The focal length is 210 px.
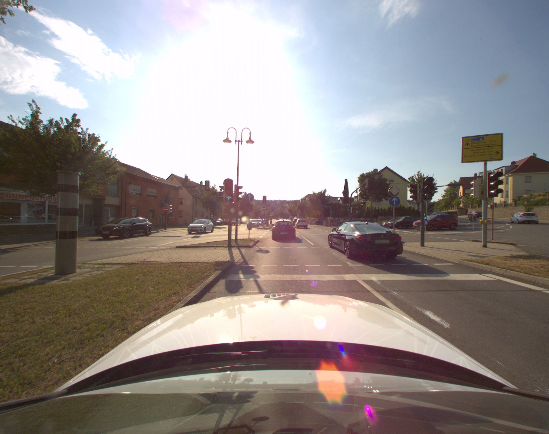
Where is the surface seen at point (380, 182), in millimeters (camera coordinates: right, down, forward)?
(17318, -5637, 34989)

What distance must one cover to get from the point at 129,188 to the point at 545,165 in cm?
7437

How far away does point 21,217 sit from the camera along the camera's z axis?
15819mm

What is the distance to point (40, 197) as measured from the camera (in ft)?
45.3

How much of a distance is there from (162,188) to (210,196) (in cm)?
1033

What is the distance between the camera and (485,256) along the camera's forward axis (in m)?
6.89

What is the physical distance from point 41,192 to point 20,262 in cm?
992

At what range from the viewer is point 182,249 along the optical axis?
10.4 m

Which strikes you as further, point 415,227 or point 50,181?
point 415,227

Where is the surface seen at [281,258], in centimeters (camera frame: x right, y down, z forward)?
(11, 159, 781)

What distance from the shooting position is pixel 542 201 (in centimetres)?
3249

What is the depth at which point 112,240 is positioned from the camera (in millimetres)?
14626

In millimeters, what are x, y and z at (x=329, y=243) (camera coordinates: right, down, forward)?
(3142, 1646, 12500)

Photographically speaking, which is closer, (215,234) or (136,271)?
(136,271)

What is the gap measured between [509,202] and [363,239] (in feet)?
193

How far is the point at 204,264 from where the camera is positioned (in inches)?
242

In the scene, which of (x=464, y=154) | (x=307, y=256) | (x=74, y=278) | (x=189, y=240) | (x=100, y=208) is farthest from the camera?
(x=100, y=208)

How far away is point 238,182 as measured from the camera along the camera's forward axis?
12.5 meters

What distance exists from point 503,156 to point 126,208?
3373cm

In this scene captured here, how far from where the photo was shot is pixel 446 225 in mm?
21881

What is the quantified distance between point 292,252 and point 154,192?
30046mm

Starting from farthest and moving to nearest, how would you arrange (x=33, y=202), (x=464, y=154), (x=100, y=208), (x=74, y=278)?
(x=100, y=208), (x=33, y=202), (x=464, y=154), (x=74, y=278)

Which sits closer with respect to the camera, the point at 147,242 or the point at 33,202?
the point at 147,242
